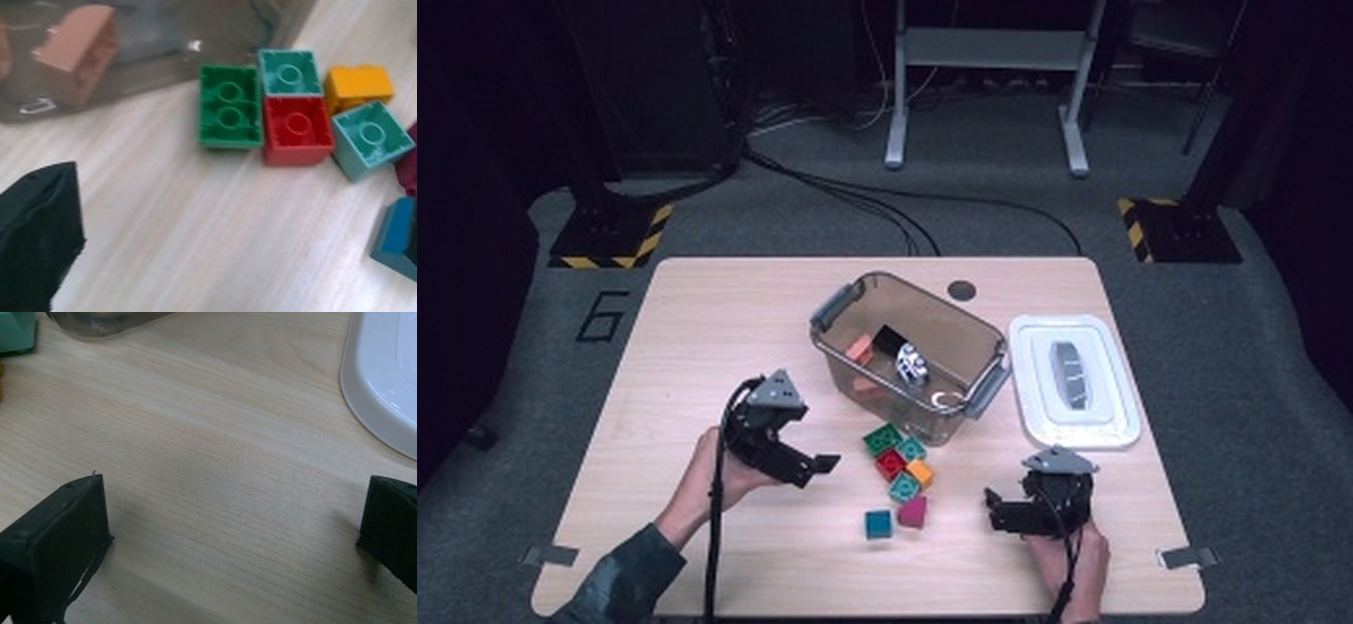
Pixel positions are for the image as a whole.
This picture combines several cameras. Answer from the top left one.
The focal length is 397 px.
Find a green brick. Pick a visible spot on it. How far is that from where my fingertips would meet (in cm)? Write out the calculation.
Where the fingertips would meet: at (244, 188), depth: about 11.4 cm
Green brick: at (232, 106), depth: about 20.9 cm
Forward = object depth - fingertip depth = 20.9 - 11.4 = 9.5 cm
Right of the fingertips: about 0.2 cm
Down from the fingertips: about -3.7 cm
Distance = sqrt(forward^2 + right^2 + down^2) = sqrt(9.5^2 + 0.2^2 + (-3.7)^2) = 10.2 cm
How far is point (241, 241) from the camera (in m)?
0.197
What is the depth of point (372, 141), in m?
0.212
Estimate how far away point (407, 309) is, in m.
0.188
